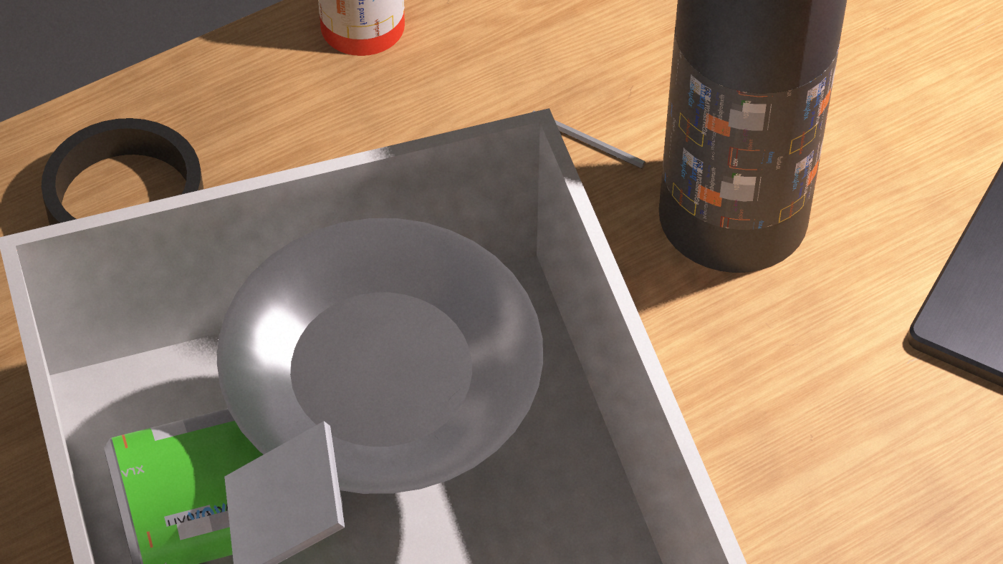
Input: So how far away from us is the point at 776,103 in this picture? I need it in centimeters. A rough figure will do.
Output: About 124 cm.
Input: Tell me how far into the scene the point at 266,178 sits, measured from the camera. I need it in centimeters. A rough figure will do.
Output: About 124 cm.
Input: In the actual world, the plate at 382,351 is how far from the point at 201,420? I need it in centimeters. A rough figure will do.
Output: About 10 cm.
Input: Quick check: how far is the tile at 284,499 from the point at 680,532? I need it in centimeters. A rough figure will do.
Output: About 20 cm.
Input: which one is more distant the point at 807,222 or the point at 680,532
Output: The point at 807,222.
